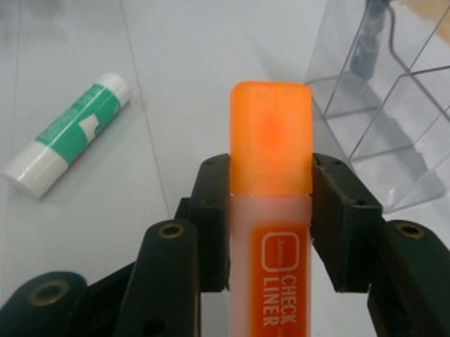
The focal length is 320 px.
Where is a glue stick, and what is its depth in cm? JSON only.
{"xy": [35, 168], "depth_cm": 18.1}
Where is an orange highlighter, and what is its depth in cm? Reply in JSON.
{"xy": [271, 138], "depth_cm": 9.5}
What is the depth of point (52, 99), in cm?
24.1
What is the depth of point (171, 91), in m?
0.252
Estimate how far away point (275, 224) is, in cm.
9.1
